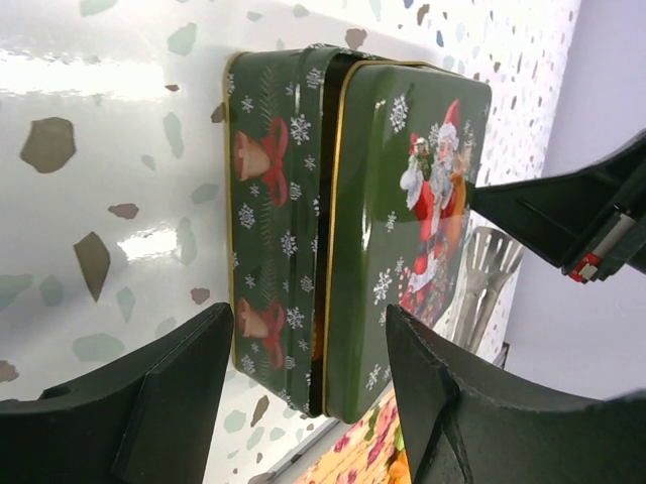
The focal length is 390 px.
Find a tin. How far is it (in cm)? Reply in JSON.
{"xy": [353, 153], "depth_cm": 14.8}
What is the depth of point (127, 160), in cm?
14.8
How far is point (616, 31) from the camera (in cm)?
63.3
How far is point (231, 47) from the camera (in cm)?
16.9
